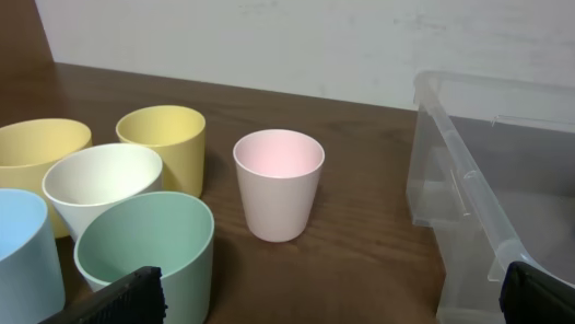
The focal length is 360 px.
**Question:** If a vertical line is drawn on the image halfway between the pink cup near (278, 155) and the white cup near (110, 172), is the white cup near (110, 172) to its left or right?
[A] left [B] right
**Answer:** [A] left

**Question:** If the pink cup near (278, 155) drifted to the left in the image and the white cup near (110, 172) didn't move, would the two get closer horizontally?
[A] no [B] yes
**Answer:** [B] yes

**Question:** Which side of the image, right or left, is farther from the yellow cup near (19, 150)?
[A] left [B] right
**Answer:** [B] right

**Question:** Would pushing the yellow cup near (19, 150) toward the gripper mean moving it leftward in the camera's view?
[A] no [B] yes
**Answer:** [A] no

